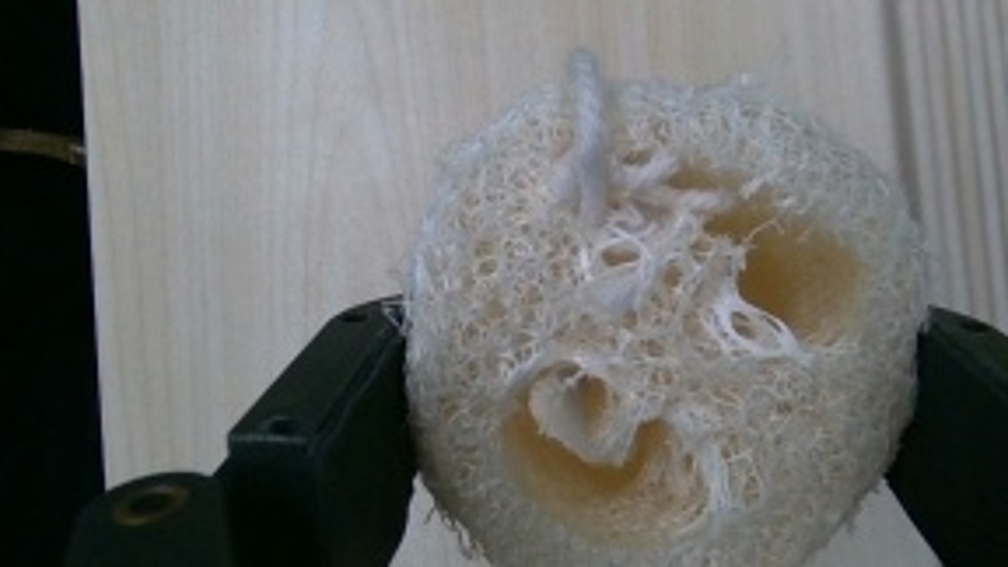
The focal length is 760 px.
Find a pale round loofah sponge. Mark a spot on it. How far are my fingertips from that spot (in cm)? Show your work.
Where the fingertips would meet: pixel (636, 334), depth ~ 11.2 cm
Pale round loofah sponge: pixel (666, 309), depth ~ 7.0 cm
Ahead = object depth - fingertip depth = 7.0 - 11.2 = -4.2 cm
Right of the fingertips ~ -0.1 cm
Down from the fingertips ~ -0.5 cm
Total distance = sqrt(ahead**2 + right**2 + down**2) = sqrt((-4.2)**2 + (-0.1)**2 + (-0.5)**2) = 4.2 cm
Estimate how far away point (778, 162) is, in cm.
6.9
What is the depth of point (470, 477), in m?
0.073
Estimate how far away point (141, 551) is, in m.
0.057
